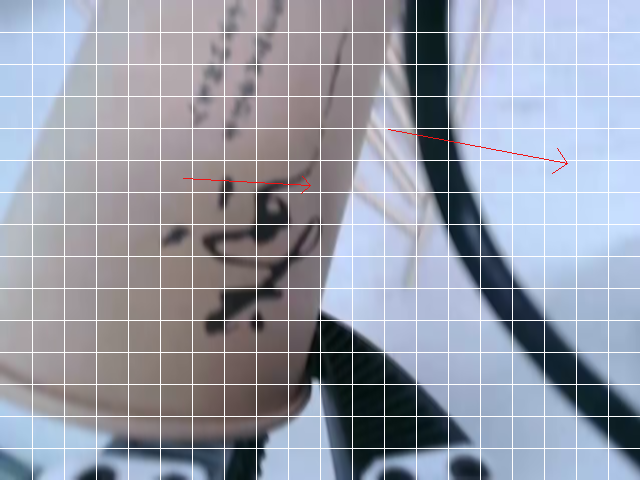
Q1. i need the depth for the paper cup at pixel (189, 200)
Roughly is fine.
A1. 0.11 metres

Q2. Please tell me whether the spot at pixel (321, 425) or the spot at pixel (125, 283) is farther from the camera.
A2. the spot at pixel (321, 425)

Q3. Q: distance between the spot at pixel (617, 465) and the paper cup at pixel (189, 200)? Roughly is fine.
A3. 0.30 metres

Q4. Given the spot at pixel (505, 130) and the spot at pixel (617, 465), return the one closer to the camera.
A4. the spot at pixel (505, 130)

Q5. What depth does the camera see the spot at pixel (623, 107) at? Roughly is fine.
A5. 0.21 metres

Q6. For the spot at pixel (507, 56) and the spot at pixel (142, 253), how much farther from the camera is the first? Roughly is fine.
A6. 0.10 metres

